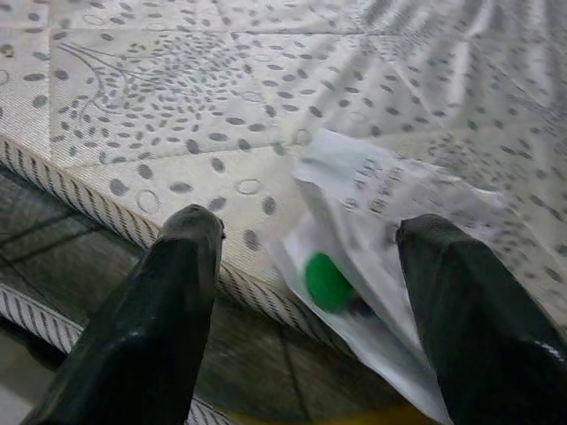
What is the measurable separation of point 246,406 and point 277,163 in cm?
9.9

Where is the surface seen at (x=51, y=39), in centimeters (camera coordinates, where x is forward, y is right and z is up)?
(18.4, -11.8, 8.6)

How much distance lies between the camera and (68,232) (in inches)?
5.20

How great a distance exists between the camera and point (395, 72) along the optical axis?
231 mm

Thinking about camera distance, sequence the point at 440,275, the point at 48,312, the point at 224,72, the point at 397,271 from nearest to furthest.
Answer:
1. the point at 440,275
2. the point at 397,271
3. the point at 48,312
4. the point at 224,72

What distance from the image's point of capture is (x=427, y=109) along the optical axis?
211 mm

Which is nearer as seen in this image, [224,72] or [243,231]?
[243,231]

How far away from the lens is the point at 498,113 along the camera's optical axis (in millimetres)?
225

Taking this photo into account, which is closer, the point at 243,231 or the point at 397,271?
the point at 397,271

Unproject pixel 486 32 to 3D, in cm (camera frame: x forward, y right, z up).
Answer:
(30.1, 17.1, 14.8)

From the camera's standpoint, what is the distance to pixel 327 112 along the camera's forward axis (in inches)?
7.52

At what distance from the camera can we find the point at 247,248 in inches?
5.22

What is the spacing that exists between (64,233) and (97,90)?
7.3 cm

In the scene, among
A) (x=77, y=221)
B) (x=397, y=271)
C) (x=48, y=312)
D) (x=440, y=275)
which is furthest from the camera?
(x=48, y=312)

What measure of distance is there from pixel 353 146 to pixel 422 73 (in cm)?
14.4

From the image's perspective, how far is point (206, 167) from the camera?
15.2cm

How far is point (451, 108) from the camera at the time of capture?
0.713 ft

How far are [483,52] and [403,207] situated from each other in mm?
226

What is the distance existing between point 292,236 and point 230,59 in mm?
120

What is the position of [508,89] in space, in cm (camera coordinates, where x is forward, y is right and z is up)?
(24.7, 15.6, 8.2)

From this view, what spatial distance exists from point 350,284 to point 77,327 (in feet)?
0.387

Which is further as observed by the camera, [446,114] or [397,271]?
[446,114]

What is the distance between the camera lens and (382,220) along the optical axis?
0.117 m
